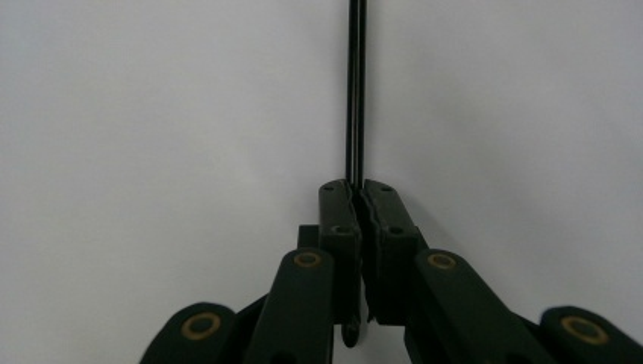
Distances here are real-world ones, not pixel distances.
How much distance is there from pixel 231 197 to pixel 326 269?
53 millimetres

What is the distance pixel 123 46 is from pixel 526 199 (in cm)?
14.7

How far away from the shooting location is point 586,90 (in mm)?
109

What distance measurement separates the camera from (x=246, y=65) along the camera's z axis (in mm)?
113

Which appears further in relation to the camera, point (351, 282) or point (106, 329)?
point (106, 329)

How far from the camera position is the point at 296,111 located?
11.1 centimetres

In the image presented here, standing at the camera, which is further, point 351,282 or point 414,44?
point 414,44

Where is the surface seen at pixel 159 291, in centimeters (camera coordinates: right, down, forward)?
(-5.3, 3.6, 10.8)

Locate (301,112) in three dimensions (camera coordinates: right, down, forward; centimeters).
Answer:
(-0.6, -2.4, 11.1)

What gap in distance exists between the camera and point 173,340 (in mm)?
53

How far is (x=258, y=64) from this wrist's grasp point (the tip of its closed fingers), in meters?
0.057

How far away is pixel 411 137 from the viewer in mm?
109

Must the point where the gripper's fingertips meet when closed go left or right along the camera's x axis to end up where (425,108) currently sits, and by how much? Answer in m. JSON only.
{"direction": "right", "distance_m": 0.026}

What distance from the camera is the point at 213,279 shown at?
10.8 centimetres

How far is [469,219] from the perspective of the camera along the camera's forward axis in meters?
0.107

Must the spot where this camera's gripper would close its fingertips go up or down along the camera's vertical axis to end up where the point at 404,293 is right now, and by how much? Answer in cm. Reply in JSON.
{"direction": "down", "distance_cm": 1.7}

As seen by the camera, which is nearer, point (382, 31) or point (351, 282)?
point (351, 282)

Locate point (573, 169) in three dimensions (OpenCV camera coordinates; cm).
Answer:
(8.4, -0.5, 10.7)

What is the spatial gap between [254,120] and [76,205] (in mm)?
67

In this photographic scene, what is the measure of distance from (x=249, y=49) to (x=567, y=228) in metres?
0.121

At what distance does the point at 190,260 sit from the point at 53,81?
0.260ft

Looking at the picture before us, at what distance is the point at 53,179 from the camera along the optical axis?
111 mm

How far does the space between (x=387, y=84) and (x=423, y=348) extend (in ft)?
0.264

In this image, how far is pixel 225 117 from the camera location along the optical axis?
0.366ft

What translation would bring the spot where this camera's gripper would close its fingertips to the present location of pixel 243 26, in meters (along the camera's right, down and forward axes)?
(-0.036, -0.063, 0.001)
